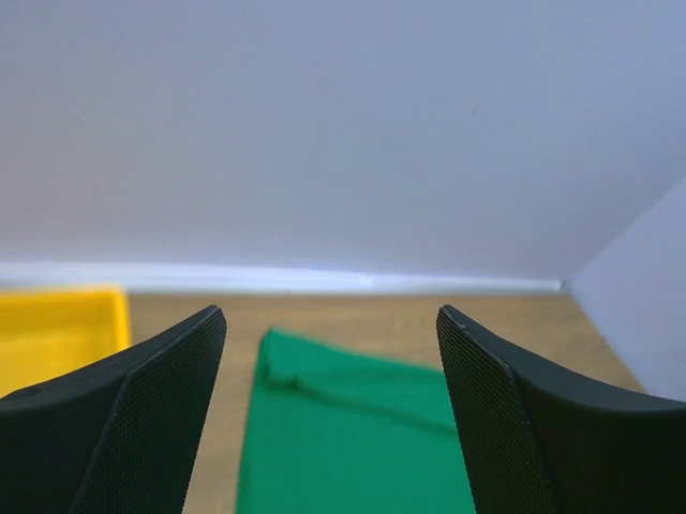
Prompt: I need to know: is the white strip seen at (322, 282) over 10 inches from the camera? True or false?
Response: True.

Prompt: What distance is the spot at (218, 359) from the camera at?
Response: About 5.7 inches.

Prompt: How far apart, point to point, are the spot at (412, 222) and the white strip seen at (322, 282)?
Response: About 7.1 inches.

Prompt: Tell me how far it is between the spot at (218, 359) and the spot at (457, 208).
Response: About 24.0 inches.

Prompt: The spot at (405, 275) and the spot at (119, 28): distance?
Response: About 22.8 inches.

